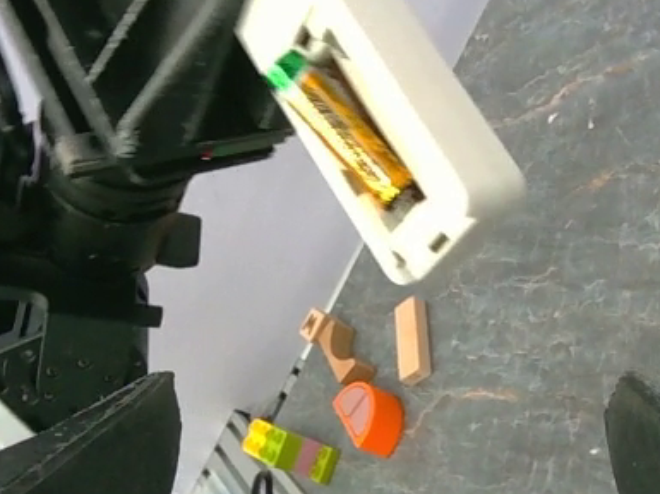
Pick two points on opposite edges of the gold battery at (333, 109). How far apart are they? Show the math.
Real size ~ 4.2 cm
Opposite edges: (285, 55), (405, 190)
Apparent size = sqrt((405 - 285)**2 + (190 - 55)**2) = 181 px
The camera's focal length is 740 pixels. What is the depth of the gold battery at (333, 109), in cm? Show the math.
Distance from the camera = focal length * real size / apparent size = 740 * 4.2 / 181 = 17.2 cm
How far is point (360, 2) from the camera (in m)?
0.156
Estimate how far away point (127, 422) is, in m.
0.120
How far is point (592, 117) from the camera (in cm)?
56.9
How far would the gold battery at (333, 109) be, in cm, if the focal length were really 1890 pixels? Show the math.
Distance from the camera = focal length * real size / apparent size = 1890 * 4.2 / 181 = 43.9 cm
